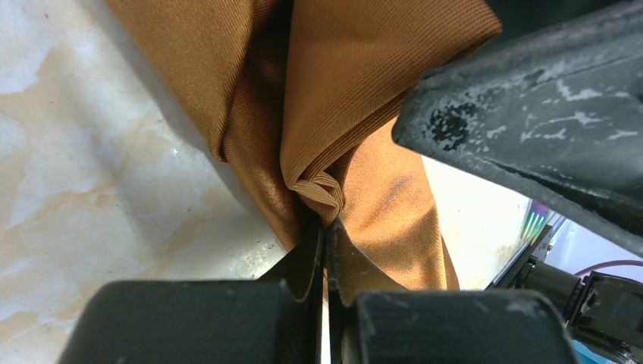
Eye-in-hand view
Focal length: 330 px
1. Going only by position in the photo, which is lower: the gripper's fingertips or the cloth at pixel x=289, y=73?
the gripper's fingertips
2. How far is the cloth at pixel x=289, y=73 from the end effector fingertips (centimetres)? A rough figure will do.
roughly 7 cm
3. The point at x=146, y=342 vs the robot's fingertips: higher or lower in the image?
lower
